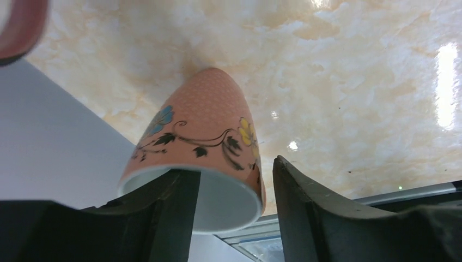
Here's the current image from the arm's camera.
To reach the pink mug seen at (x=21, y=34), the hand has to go left.
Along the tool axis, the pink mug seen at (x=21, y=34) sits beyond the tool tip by 14 mm.
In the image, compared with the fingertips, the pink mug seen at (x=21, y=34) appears higher.
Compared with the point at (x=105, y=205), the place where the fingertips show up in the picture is higher.
